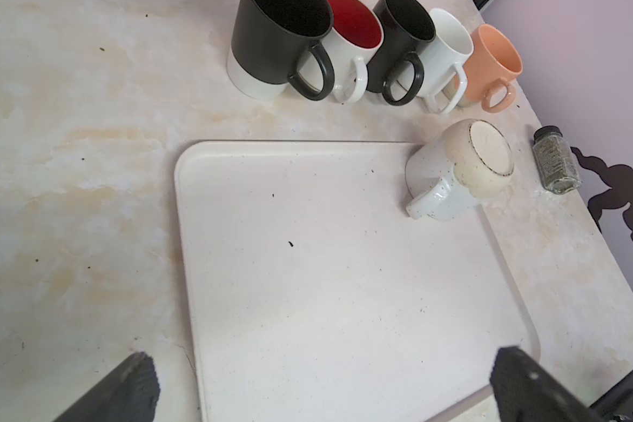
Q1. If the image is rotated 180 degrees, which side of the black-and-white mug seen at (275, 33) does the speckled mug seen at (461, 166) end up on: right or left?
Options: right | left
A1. left

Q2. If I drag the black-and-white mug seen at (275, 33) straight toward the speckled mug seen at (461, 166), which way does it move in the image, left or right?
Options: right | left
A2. right

